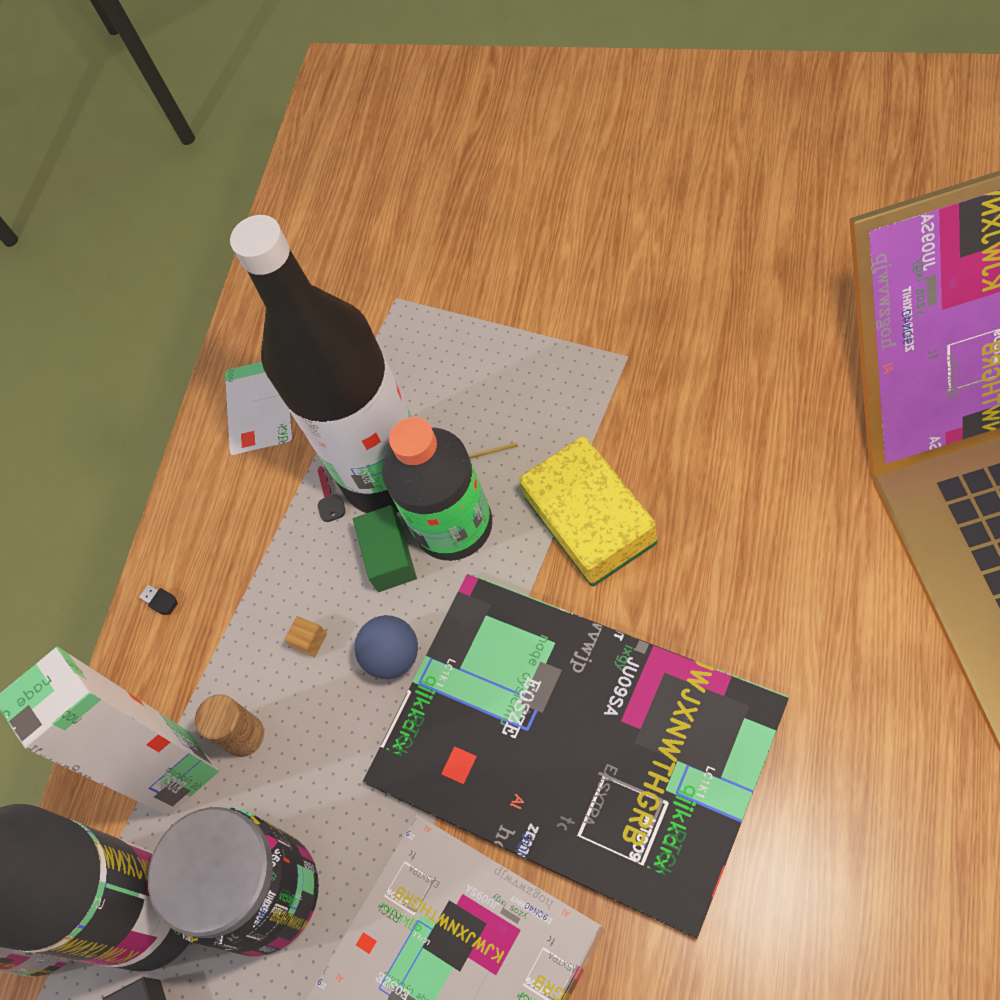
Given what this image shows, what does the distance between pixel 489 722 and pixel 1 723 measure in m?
1.195

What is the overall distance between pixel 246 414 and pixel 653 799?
0.467m

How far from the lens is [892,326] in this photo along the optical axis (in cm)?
78.2

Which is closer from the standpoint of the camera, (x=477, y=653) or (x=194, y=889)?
(x=194, y=889)

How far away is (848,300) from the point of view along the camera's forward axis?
94.2 cm

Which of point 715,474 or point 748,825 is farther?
point 715,474

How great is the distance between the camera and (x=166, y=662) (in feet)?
2.962

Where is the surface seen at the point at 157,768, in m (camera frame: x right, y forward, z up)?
(-0.231, 0.791, -0.181)

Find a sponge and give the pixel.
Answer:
[589,510]

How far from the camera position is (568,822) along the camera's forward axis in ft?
2.589

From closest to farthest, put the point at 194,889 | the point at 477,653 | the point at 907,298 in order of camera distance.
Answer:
the point at 194,889 → the point at 907,298 → the point at 477,653

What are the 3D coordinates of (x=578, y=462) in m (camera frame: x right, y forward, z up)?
(0.059, 0.877, 0.028)

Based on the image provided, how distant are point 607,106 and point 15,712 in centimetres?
73.2

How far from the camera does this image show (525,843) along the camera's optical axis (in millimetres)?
788

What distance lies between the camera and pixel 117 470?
191.7 cm

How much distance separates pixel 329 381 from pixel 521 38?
1.645m

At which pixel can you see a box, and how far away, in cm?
(104,733), 71.8 cm

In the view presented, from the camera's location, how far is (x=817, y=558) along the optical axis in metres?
0.852

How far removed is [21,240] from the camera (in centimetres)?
218.1
